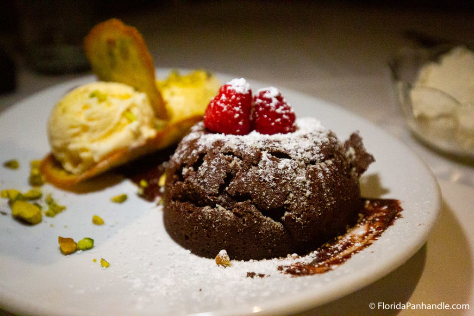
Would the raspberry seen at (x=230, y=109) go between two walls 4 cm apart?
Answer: yep
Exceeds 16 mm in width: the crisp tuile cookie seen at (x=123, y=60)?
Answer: yep
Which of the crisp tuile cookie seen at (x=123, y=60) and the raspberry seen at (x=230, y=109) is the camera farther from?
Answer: the crisp tuile cookie
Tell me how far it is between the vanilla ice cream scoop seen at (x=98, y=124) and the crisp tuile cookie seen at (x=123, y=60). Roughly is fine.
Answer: about 4 cm
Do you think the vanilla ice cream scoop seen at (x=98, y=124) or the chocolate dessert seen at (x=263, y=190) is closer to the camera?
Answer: the chocolate dessert
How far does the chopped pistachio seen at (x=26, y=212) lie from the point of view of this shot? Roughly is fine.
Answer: about 26 cm
